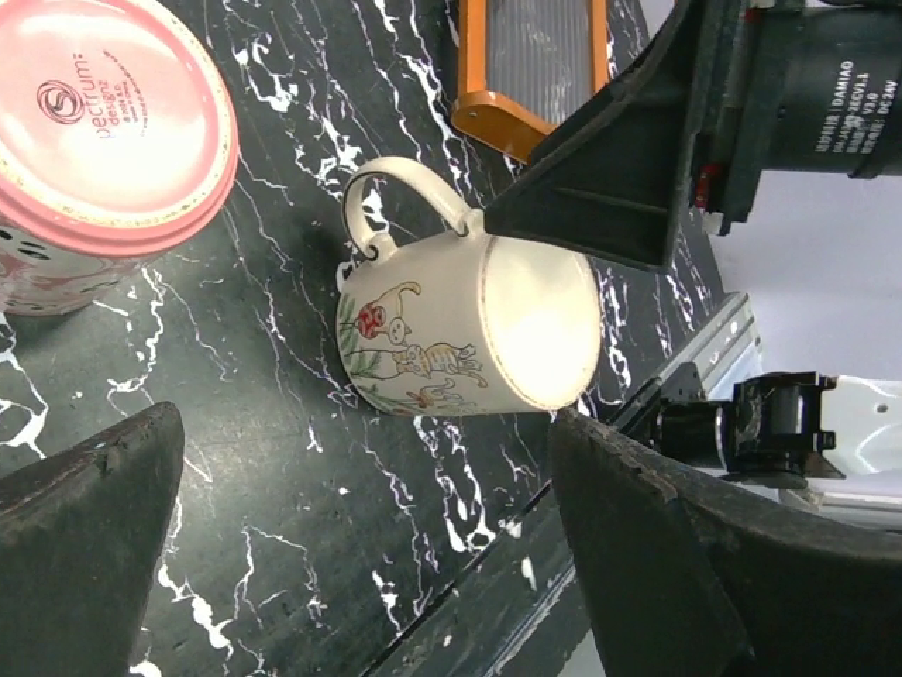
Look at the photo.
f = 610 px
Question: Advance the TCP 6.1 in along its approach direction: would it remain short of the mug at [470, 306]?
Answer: No.

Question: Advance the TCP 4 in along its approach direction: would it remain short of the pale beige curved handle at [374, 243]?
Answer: Yes.

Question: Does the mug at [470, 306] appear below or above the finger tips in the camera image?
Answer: Above.

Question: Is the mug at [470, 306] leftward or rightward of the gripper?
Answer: Right.

